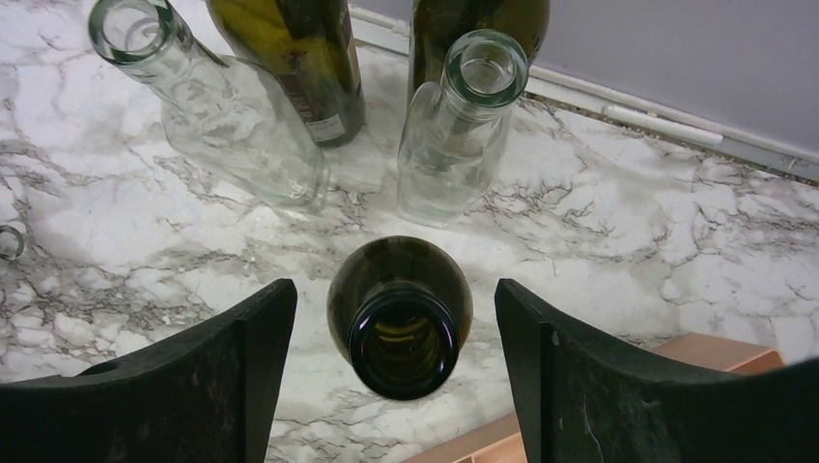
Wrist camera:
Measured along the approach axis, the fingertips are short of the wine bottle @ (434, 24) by 140 mm.
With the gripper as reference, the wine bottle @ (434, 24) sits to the right.
